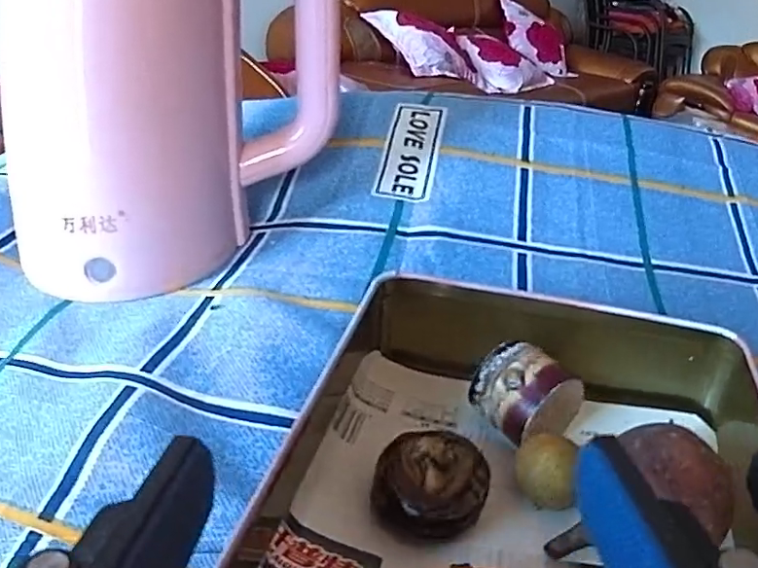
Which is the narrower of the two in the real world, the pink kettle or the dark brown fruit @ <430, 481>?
The dark brown fruit

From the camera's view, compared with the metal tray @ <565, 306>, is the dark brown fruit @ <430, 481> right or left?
Left

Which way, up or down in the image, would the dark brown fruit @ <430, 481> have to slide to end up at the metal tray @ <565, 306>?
Up

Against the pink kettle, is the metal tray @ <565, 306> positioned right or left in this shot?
Right

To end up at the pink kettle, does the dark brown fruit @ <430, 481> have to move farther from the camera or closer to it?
Farther

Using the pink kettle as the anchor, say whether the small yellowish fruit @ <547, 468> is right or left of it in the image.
Right

